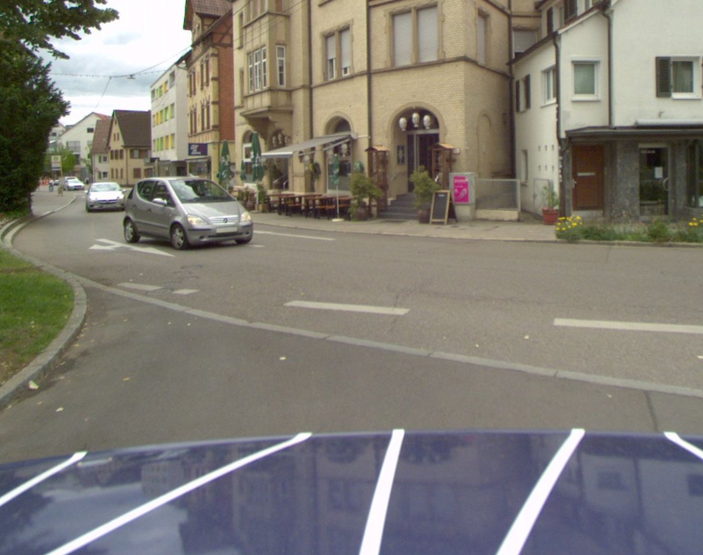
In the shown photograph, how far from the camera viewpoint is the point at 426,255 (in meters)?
10.5

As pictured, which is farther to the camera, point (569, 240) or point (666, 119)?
point (666, 119)

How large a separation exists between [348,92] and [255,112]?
597cm

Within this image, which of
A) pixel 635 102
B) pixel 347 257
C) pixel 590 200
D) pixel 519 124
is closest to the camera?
pixel 347 257

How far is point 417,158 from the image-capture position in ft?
61.0

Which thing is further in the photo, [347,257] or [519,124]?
[519,124]

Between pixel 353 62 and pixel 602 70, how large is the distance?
908cm

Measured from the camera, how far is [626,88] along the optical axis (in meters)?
13.3

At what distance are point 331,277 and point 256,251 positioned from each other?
372 centimetres

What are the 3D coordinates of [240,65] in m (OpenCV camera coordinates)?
(-6.29, -12.00, 29.20)

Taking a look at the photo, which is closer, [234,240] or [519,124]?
[234,240]

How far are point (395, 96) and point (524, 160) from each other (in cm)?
521

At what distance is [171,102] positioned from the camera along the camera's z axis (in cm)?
5380

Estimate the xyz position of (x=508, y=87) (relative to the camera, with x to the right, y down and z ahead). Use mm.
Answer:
(6115, -7285, 19197)

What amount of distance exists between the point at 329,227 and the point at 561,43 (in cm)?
905

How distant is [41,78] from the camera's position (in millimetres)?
19586

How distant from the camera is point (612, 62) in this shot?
43.2ft

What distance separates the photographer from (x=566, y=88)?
541 inches

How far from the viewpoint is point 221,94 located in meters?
35.4

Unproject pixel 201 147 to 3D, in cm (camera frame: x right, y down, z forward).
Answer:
(-1029, -901, 3691)

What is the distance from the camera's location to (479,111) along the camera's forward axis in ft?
56.1

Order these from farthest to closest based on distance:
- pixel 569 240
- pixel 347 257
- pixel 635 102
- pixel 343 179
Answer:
1. pixel 343 179
2. pixel 635 102
3. pixel 569 240
4. pixel 347 257

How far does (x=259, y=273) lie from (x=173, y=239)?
10.4ft
